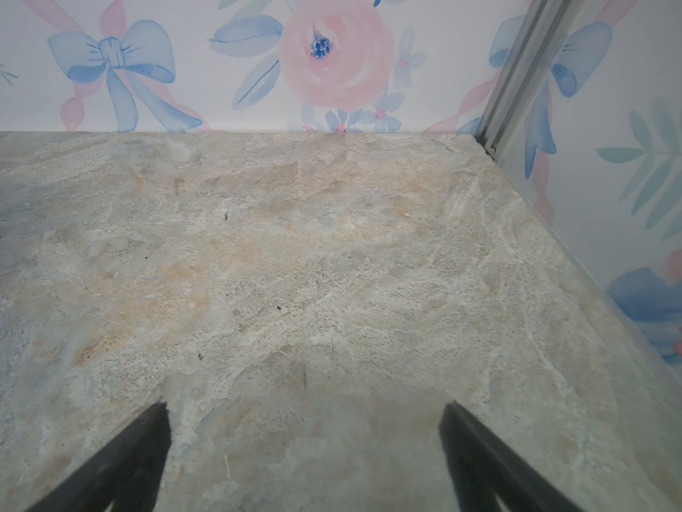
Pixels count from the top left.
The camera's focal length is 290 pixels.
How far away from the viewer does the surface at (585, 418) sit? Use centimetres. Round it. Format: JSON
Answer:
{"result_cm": 19}
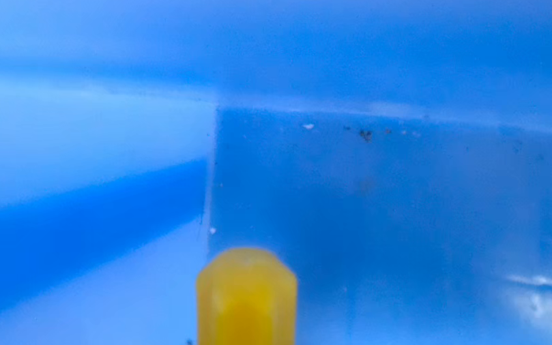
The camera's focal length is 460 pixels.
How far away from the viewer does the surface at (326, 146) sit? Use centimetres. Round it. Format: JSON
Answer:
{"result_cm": 13}
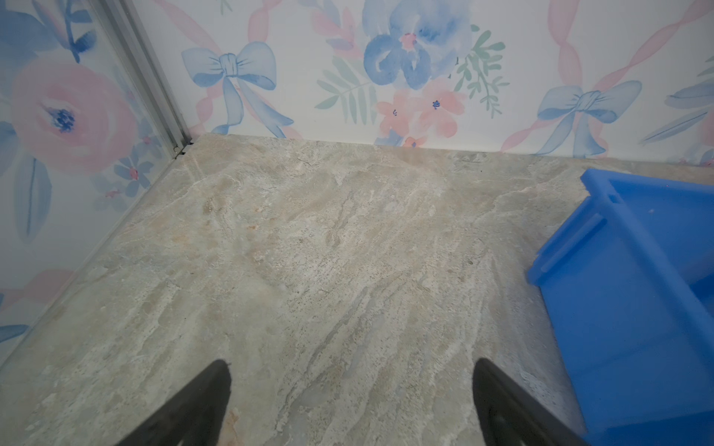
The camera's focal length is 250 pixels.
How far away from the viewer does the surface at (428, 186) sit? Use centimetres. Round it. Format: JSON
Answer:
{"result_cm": 37}
